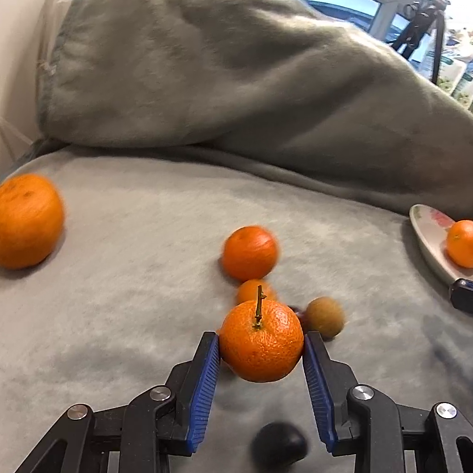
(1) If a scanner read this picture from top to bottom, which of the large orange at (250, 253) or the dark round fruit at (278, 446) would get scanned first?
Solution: the large orange
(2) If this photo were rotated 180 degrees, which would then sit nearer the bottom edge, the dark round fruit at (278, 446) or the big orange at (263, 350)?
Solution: the big orange
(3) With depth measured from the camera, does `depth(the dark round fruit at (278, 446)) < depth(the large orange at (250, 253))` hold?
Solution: yes
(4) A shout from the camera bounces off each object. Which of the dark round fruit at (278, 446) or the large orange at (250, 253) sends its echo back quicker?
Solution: the dark round fruit
